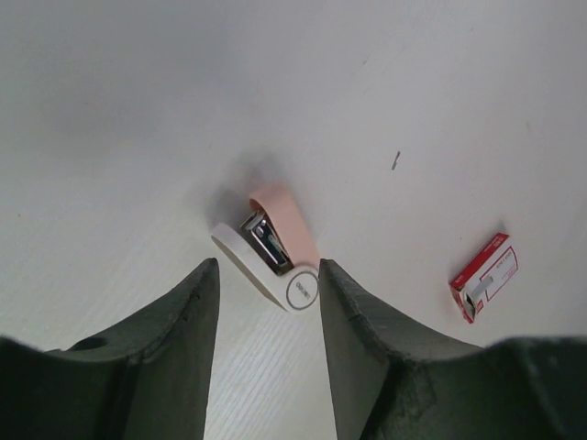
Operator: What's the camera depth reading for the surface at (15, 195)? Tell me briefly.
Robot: About 6.0 inches.
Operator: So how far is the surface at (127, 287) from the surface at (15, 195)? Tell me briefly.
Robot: Somewhere around 2.4 inches.
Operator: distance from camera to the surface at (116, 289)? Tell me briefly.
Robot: The camera is 7.1 inches from the surface at (116, 289).
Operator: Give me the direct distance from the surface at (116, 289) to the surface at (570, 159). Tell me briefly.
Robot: Somewhere around 16.0 inches.
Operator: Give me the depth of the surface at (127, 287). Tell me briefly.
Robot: Roughly 7.2 inches from the viewpoint.
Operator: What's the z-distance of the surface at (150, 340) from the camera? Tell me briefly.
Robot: 2.9 inches or so.
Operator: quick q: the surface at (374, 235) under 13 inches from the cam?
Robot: yes
